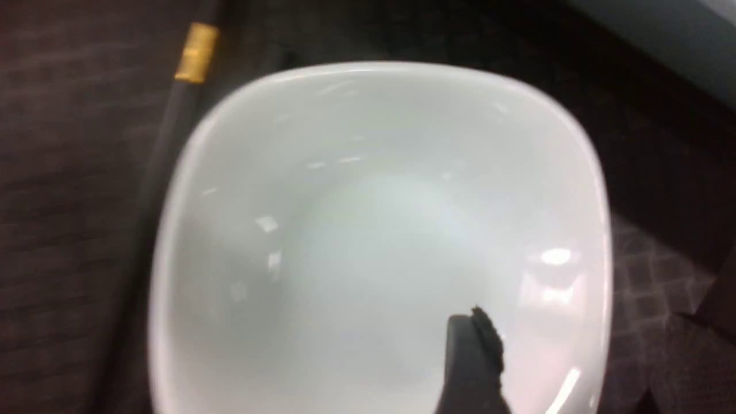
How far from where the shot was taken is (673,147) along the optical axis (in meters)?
0.178

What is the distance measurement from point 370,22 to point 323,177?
0.058 m

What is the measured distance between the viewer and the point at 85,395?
17.4 cm

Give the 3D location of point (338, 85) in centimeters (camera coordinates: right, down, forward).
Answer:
(-1.1, -3.7, 14.8)

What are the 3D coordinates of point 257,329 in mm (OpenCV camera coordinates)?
(-38, 35, 163)

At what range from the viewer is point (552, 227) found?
0.500 feet

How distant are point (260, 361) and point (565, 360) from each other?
0.295 ft

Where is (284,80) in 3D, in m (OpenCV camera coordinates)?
(-0.026, -0.038, 0.145)

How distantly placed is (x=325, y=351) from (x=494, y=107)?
93mm

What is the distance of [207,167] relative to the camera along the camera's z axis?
0.146 metres

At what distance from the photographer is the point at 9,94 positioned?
0.182 m

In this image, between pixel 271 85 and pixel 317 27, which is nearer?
pixel 271 85

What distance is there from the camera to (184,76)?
0.177 metres

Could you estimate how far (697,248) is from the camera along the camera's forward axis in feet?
0.579

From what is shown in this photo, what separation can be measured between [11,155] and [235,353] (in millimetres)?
107

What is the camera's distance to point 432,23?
0.180 m

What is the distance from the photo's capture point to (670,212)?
177mm

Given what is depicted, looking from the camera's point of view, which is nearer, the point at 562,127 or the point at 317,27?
the point at 562,127

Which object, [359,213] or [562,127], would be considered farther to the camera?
[359,213]

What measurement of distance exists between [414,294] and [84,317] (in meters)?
0.111
